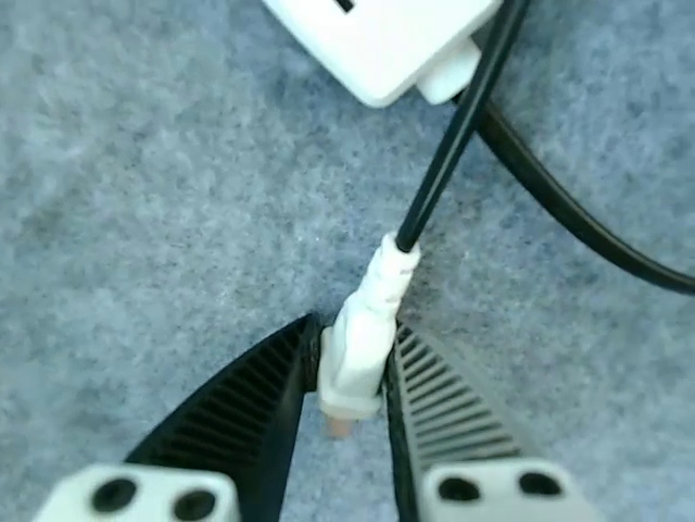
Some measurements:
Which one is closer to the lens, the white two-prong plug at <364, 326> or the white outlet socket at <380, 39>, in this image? white outlet socket
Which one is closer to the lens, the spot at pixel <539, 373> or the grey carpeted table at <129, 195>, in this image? grey carpeted table at <129, 195>
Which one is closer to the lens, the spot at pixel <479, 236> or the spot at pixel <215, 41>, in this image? spot at pixel <215, 41>
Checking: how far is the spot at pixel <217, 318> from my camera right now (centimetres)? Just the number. 11.7
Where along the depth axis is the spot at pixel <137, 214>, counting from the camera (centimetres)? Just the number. 10.5
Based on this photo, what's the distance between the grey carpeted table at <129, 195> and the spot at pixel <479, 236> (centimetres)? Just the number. 7.6
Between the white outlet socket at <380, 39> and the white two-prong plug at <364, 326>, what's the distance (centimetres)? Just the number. 5.6
